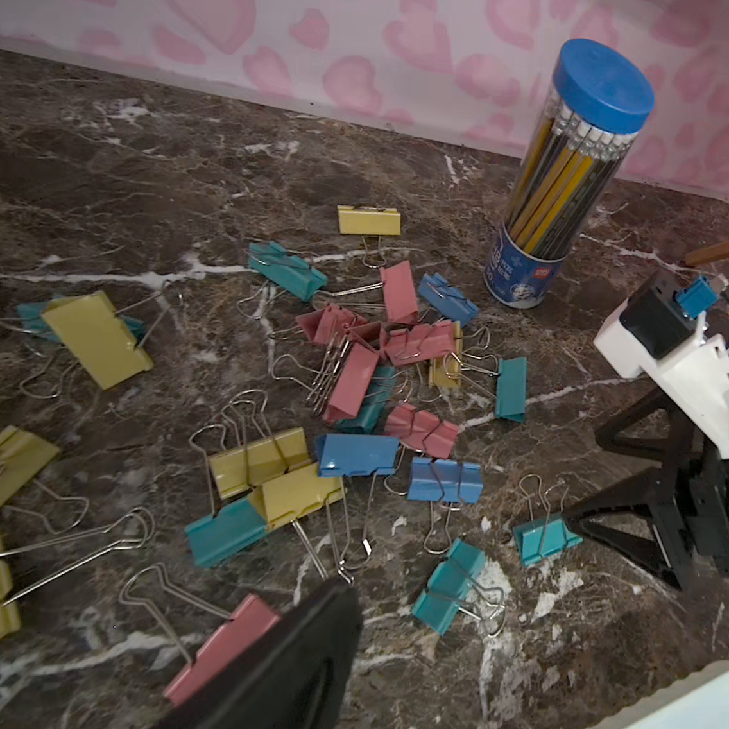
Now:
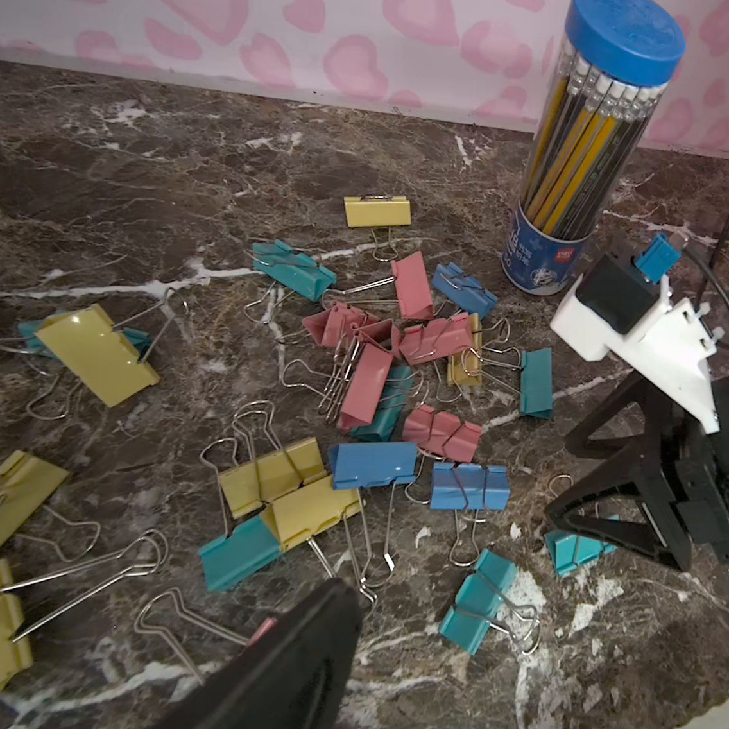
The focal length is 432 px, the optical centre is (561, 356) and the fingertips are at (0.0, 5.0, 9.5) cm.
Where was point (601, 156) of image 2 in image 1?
[579, 188]
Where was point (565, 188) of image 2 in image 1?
[546, 213]
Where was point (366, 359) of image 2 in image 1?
[353, 358]
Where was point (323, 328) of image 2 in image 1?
[315, 326]
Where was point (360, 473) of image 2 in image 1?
[343, 462]
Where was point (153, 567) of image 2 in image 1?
[138, 542]
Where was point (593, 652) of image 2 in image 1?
[553, 637]
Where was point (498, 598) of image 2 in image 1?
[467, 584]
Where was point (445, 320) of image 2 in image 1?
[429, 326]
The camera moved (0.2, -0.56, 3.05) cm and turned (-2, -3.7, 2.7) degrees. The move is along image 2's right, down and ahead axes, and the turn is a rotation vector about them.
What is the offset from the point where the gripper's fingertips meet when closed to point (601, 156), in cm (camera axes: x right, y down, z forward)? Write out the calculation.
In image 1: (579, 188)
Lens distortion: small
Corrected for the turn = (579, 188) rotated by (2, 3.7, -2.7) degrees = (599, 168)
Disparity in y = 168 - 156 = 12 px
Pixels from centre = 168 - 356 = -188 px
Depth = (focal length * move down - pixels from centre * move ahead) / disparity = (432 * (-0.56) - (-188) * 3.05) / 12 = (-241.92 - (-573.4)) / 12 = 331.48 / 12 = 27.6 cm
Right of the camera ≈ 2.6 cm
Down from the camera ≈ -11.9 cm
From the fingertips = (right, down, depth) - fingertips = (2.6, -11.9, 27.6) - (0.0, 5.0, 9.5) = (2.6, -16.9, 18.1) cm
Would the fingertips close on that exact spot? no
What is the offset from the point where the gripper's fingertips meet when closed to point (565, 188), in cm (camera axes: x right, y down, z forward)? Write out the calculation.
In image 1: (546, 213)
Lens distortion: small
Corrected for the turn = (546, 213) rotated by (2, 3.7, -2.7) degrees = (567, 196)
Disparity in y = 196 - 188 = 8 px, too small to triangulate
Depth ≈ 29.7 cm
Right of the camera ≈ 0.3 cm
Down from the camera ≈ -10.8 cm
From the fingertips = (right, down, depth) - fingertips = (0.3, -10.8, 29.7) - (0.0, 5.0, 9.5) = (0.3, -15.8, 20.2) cm
Would the fingertips close on that exact spot? no
